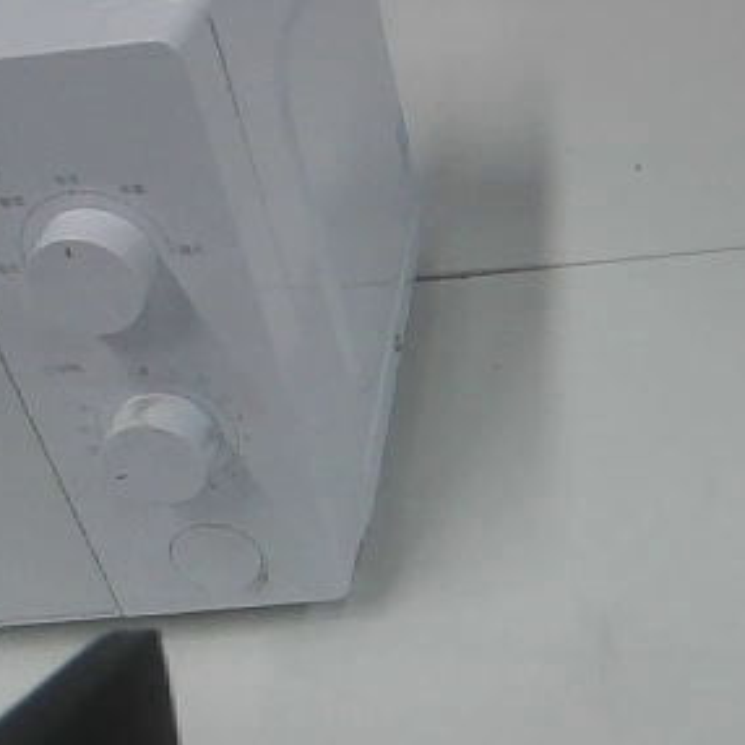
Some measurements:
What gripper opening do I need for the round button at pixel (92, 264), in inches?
Roughly 1.5 inches.
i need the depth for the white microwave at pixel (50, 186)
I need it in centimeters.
That's 39.7 centimeters.
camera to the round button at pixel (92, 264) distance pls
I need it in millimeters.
Looks like 394 millimeters.
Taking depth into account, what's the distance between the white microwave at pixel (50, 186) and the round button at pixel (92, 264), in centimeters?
Around 2.7 centimeters, point to point.
